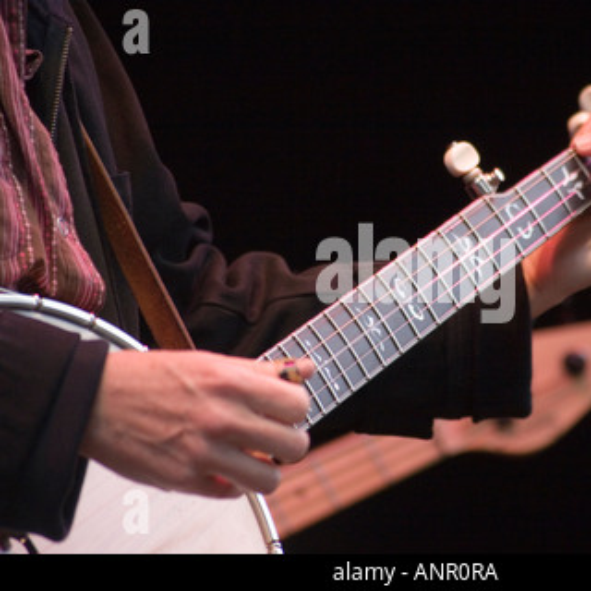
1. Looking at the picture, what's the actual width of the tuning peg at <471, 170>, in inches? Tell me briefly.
Close to 0.7in.
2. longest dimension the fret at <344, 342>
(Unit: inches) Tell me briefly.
About 2.0in.
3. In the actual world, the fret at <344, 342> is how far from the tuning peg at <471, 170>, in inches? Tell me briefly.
My estimate is 6.0in.
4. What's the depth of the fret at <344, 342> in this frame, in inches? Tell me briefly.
Depth: 39.1in.
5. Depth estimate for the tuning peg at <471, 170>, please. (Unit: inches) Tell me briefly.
Roughly 42.2in from the viewpoint.
